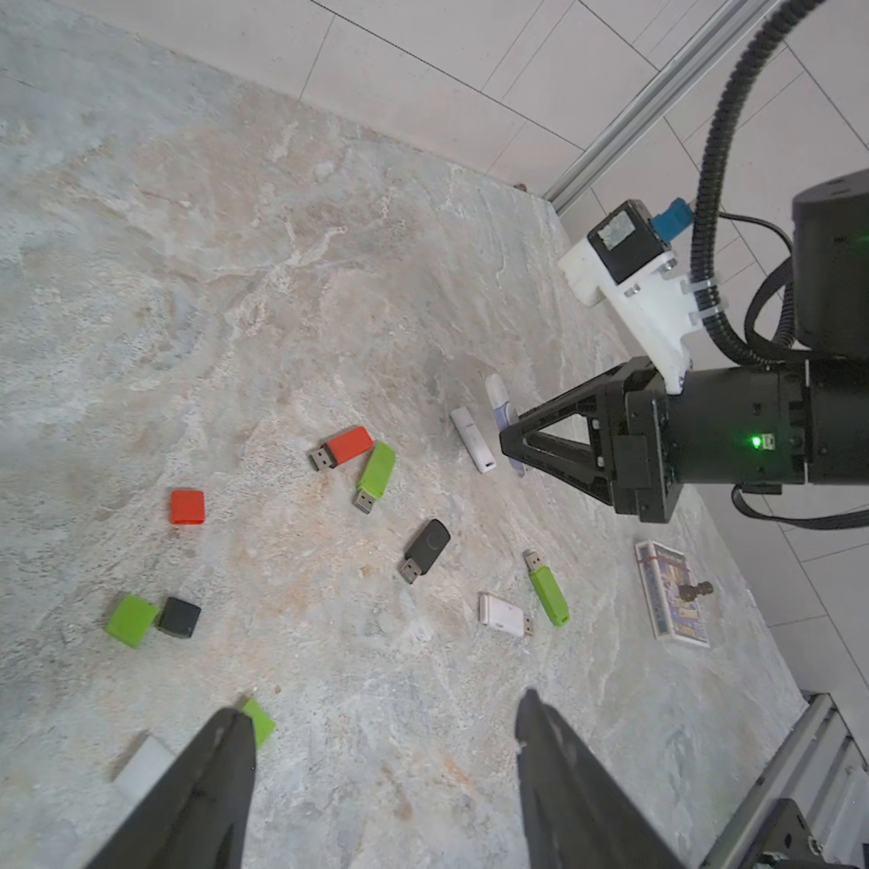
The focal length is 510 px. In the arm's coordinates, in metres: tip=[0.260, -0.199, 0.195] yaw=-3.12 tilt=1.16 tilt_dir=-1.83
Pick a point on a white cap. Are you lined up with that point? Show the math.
White cap: pixel (144, 765)
Going straight down, the gripper lands at: (154, 774)
Gap right in the image: about -0.006 m
Gap up in the image: about 0.003 m
Image right, in the arm's axes = (cos(yaw), sin(yaw)) = (cos(-3.12), sin(-3.12)) = (-1.000, -0.022)
Image up, in the arm's axes = (-sin(yaw), cos(yaw)) = (0.022, -1.000)
Move = gap right * image right + gap up * image up = -0.006 * (-1.000, -0.022) + 0.003 * (0.022, -1.000) = (0.006, -0.003) m
New position = tip + move = (0.260, -0.199) + (0.006, -0.003) = (0.266, -0.202) m
Distance to move = sqrt(0.006^2 + (-0.003)^2) = 0.007 m
Lined up (within 0.02 m)? 0.007 < 0.02, so yes
